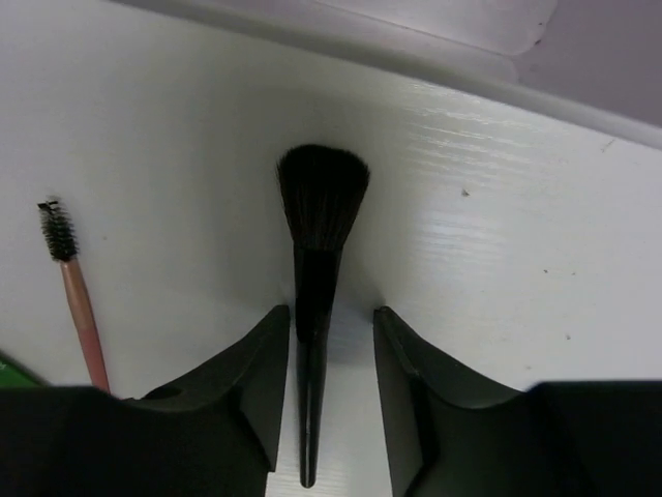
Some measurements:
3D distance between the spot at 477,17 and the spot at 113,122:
0.10 m
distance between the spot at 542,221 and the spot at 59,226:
0.15 m
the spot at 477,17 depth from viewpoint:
0.10 m
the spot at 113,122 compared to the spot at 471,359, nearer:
the spot at 113,122
